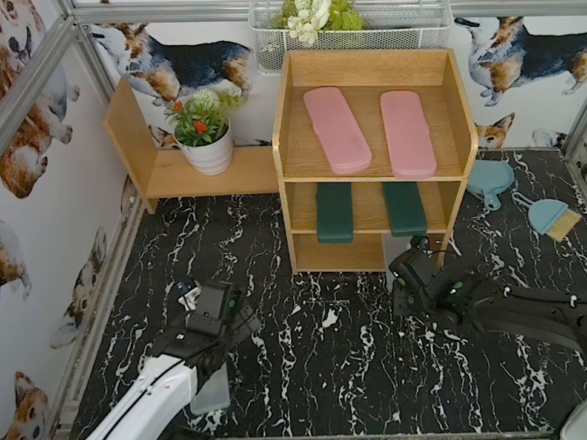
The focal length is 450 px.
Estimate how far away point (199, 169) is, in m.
1.09
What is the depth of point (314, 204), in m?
0.90
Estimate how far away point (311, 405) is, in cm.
83.2
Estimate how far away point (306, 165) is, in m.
0.77
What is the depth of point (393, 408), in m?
0.83
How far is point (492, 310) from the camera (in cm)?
60.9
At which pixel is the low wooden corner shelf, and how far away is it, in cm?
(160, 173), 111.7 cm
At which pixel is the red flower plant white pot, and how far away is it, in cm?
(203, 129), 99.2 cm
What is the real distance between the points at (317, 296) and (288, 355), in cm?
13.6
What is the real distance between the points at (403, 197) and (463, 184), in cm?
15.5
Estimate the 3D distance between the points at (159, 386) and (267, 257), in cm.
51.3
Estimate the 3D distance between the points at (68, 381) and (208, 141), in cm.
56.2
